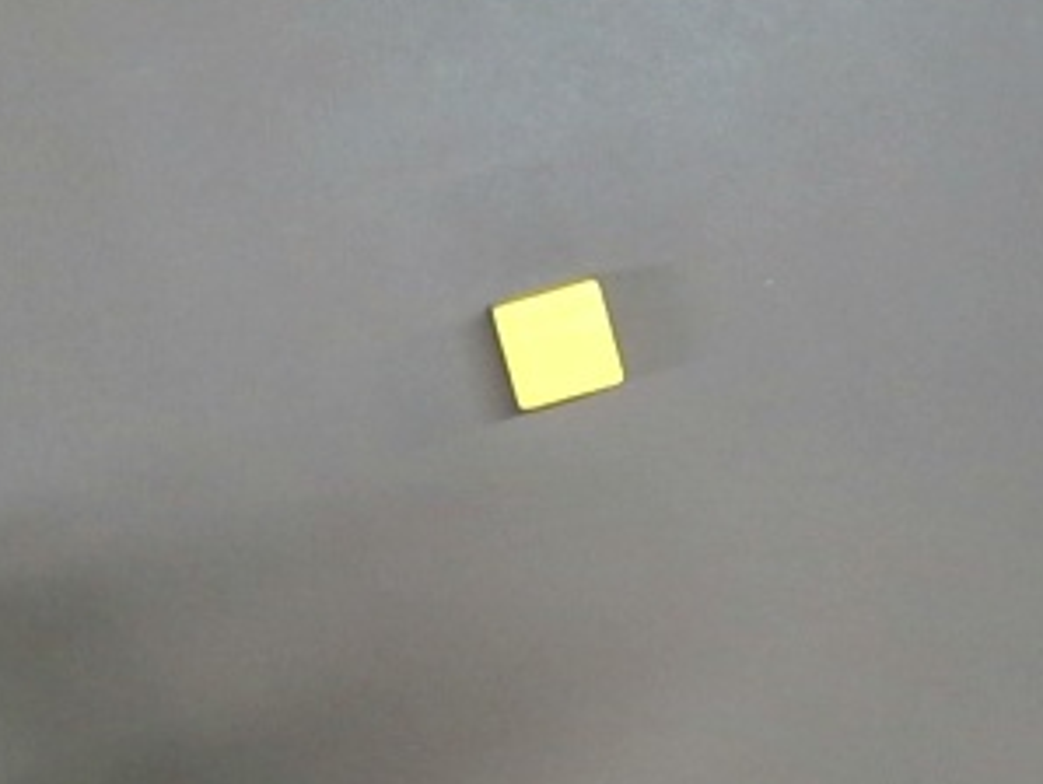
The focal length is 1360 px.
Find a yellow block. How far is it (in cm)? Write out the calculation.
Position in the image: (558, 341)
Edge pixels: (504, 359), (609, 331)
Apparent size = √((609 − 504)² + (359 − 331)²) = 109 px
Real size ≈ 5.0 cm
Depth = focal length × real size / apparent size = 1360 × 5.0 / 109 = 62.4 cm
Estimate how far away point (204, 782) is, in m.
0.68
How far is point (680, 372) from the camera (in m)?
0.67
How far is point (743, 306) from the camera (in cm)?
66.7
